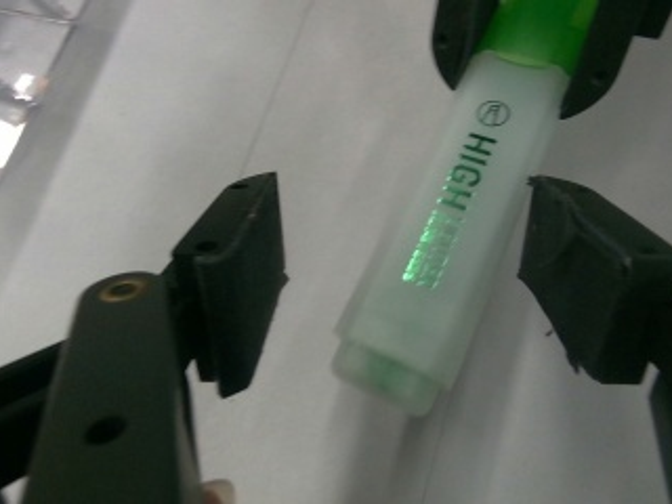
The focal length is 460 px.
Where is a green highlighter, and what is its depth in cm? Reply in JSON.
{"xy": [412, 316], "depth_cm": 8.7}
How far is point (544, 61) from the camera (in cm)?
10.1
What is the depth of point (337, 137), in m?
0.16
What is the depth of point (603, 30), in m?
0.09
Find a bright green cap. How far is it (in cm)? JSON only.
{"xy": [536, 34], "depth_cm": 10.3}
